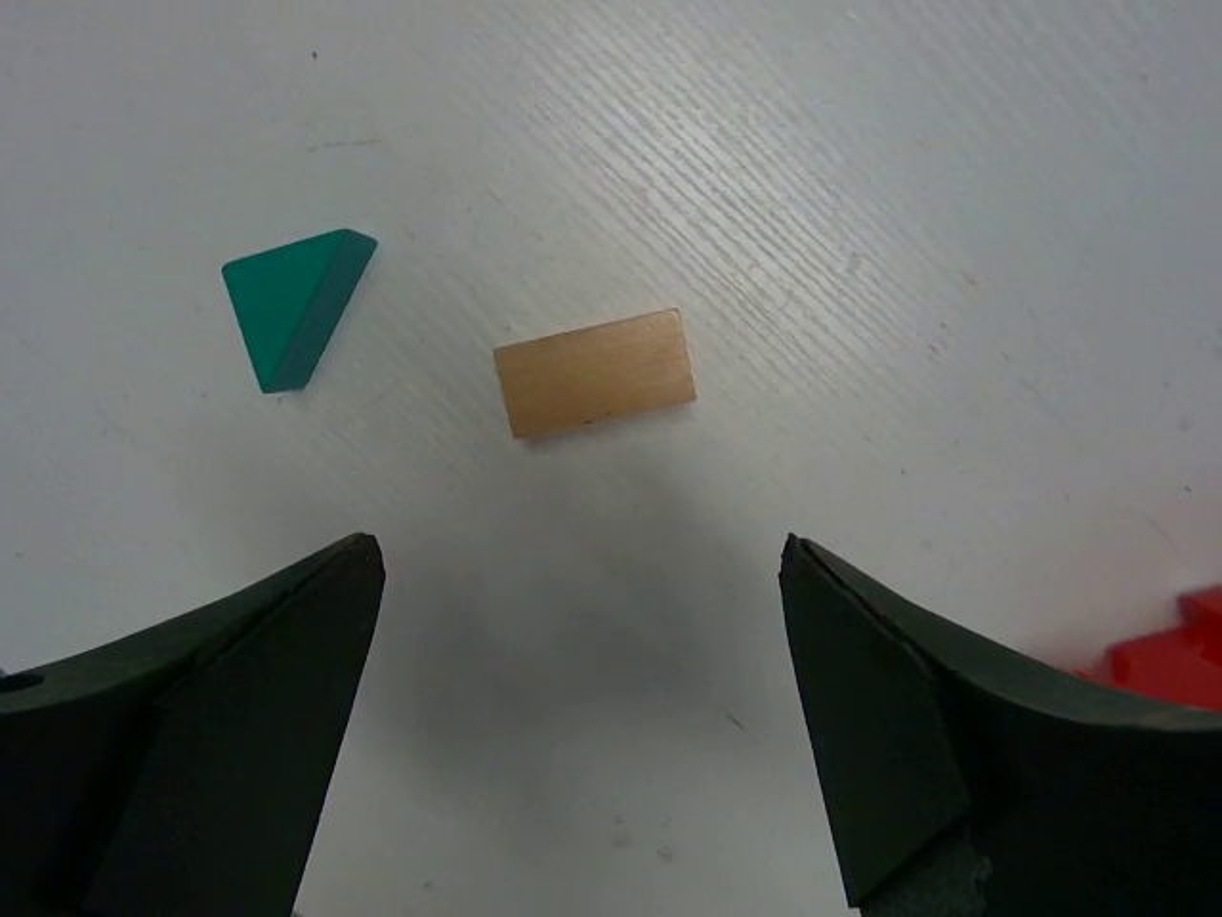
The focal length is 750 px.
Input: Need depth of the plain tan wooden block near (x=569, y=381) from the camera.
A. 123 millimeters
B. 196 millimeters
Output: B. 196 millimeters
Input: Before I go further, how long is the plain tan wooden block near (x=569, y=381)?
A. 101 millimeters
B. 49 millimeters
Output: B. 49 millimeters
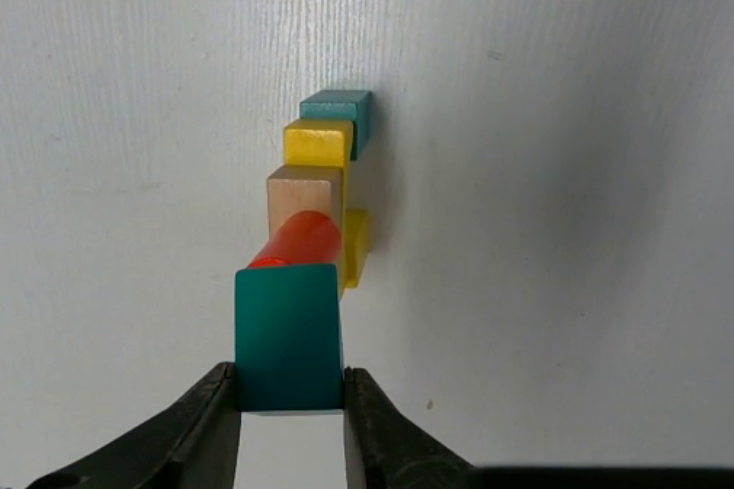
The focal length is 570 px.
Input: Need depth of the yellow block near (x=358, y=219) from the camera.
A. 590 millimeters
B. 297 millimeters
Output: B. 297 millimeters
